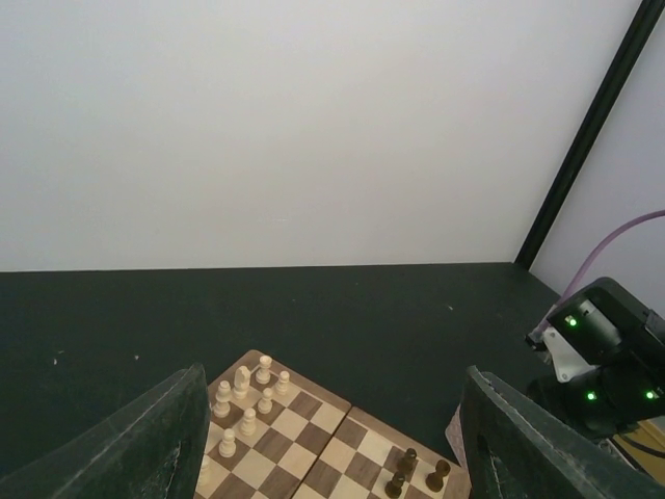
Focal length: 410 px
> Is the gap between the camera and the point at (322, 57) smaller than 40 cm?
no
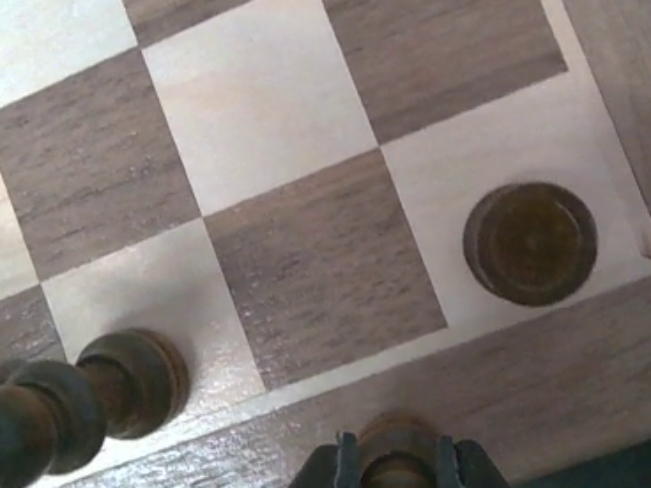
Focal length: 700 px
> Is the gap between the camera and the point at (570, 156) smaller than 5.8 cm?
no
